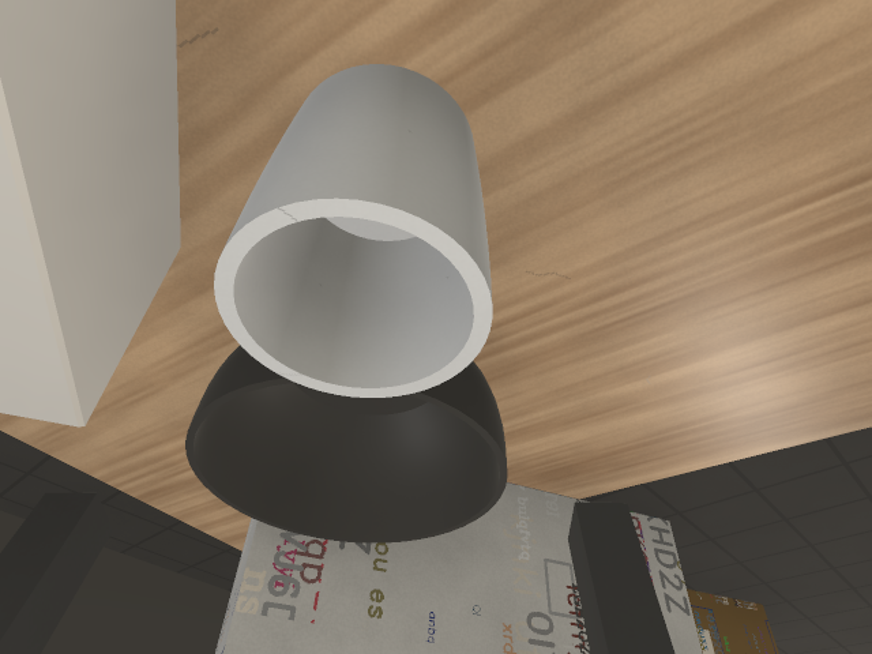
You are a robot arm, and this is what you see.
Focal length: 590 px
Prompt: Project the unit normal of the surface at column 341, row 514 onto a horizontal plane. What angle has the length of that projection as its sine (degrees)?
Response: 87

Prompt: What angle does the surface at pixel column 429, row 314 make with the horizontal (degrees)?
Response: 88

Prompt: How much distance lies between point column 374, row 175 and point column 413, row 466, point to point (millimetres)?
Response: 133

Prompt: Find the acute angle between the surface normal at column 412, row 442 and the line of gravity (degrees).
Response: 56

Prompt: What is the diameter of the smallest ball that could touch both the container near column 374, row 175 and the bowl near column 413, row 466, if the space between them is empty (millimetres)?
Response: 8

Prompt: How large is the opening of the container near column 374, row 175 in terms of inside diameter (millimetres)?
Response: 40

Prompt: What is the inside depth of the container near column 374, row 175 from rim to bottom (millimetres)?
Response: 44

